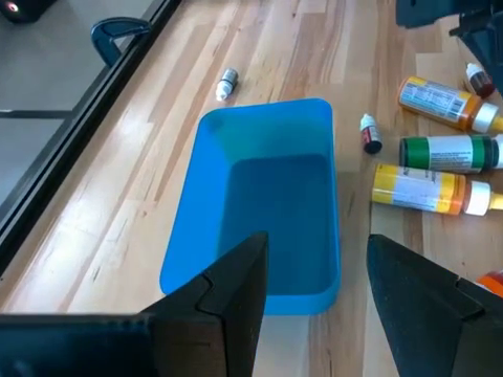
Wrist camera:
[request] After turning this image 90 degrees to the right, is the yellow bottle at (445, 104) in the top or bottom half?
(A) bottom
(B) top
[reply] (A) bottom
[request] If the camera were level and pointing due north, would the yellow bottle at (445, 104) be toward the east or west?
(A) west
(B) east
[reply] (B) east
